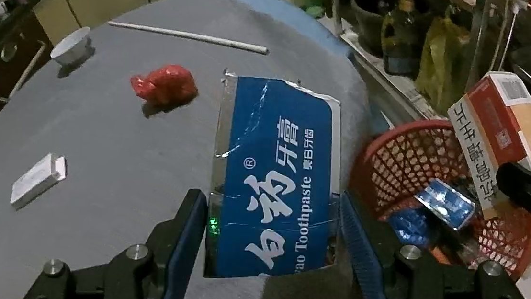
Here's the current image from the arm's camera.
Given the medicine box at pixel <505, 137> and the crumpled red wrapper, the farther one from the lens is the crumpled red wrapper.
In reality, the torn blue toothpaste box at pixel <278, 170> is 2.1 in wide.
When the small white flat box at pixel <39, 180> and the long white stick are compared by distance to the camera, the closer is the small white flat box.
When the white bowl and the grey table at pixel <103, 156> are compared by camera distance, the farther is the white bowl.
